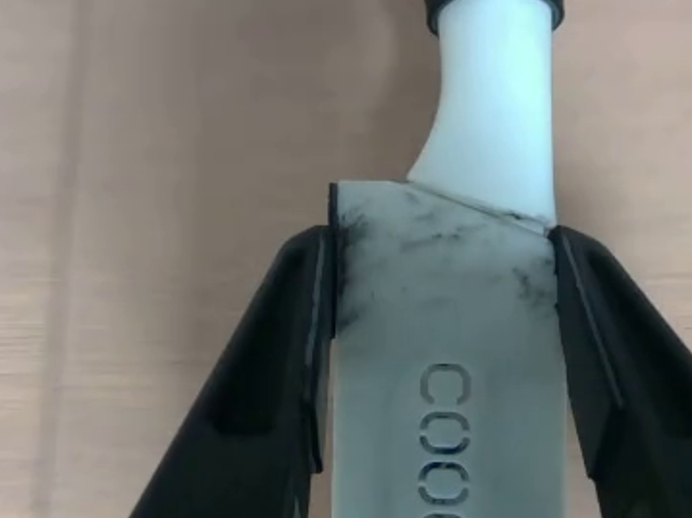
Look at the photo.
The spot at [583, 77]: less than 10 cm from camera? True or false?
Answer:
false
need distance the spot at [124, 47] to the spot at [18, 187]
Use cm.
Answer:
approx. 5 cm
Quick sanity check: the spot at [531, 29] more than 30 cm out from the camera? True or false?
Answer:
false
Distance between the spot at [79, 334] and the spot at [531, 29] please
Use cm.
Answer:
approx. 14 cm
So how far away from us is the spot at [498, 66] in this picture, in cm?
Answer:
approx. 14 cm
